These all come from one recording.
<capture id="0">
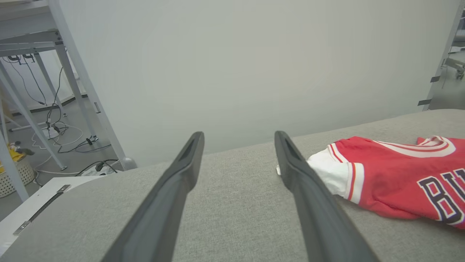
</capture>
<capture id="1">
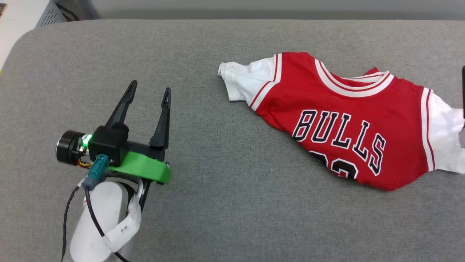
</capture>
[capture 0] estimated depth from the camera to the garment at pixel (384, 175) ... 0.22 m
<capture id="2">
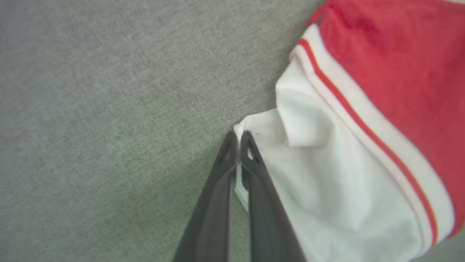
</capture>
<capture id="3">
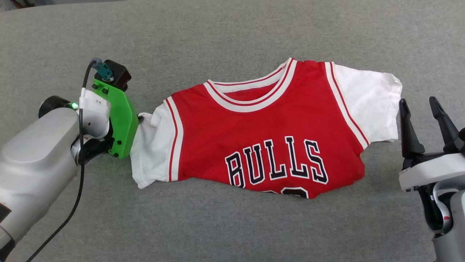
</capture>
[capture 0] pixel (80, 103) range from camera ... 1.21 m
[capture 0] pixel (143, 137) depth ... 0.60 m
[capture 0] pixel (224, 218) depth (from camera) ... 0.24 m
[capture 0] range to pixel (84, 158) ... 1.12 m
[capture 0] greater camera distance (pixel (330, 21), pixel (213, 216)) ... pixel (330, 21)
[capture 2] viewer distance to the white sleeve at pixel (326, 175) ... 0.09 m
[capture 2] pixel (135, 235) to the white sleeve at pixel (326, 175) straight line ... 0.11 m
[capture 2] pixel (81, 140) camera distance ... 0.10 m
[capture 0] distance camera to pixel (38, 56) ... 1.58 m
